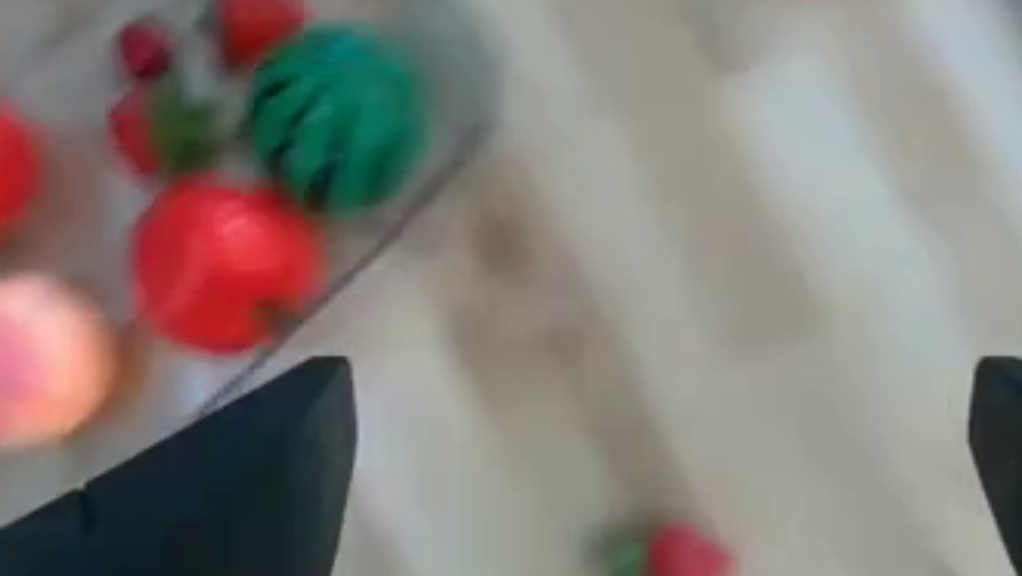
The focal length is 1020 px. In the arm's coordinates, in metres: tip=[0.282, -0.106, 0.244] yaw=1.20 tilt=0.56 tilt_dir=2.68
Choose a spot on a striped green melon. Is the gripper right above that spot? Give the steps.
Striped green melon: pixel (332, 116)
Where the gripper would land: (586, 422)
Gap right in the picture ≈ -0.081 m
Gap up in the picture ≈ 0.091 m
Picture right, in the arm's axes = (cos(yaw), sin(yaw)) = (cos(1.20), sin(1.20)) = (0.362, 0.932)
Picture up, in the arm's axes = (-sin(yaw), cos(yaw)) = (-0.932, 0.362)
Move = gap right × picture right + gap up × picture up = -0.081 × (0.362, 0.932) + 0.091 × (-0.932, 0.362) = (-0.114, -0.043) m
New position = tip + move = (0.282, -0.106) + (-0.114, -0.043) = (0.168, -0.149) m
Distance to move = √((-0.114)² + (-0.043)²) = 0.122 m
Lined up (within 0.02 m)? 0.122 ≥ 0.02, so no
